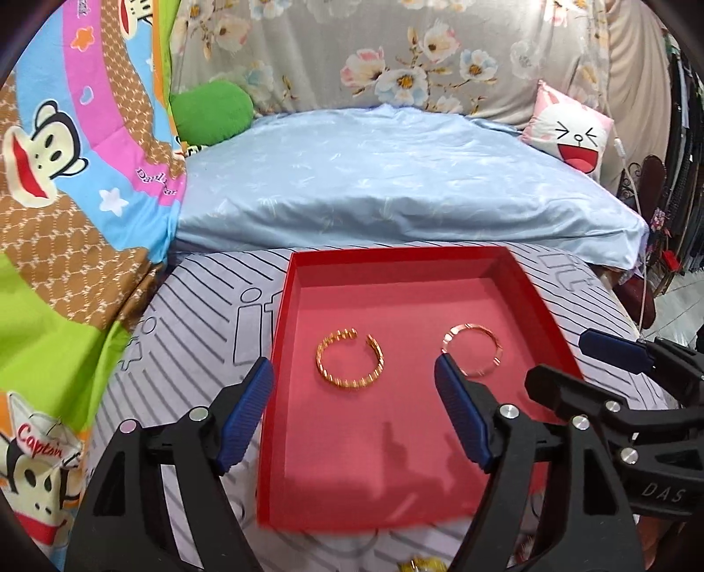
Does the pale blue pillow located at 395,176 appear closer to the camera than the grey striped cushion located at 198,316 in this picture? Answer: No.
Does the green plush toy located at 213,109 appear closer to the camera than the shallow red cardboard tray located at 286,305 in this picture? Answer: No.
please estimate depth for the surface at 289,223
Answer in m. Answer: Approximately 0.399 m.
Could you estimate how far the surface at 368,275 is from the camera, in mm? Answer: Approximately 291 mm.
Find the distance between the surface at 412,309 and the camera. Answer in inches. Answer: Approximately 10.7 in.
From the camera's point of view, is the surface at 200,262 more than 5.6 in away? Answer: Yes.
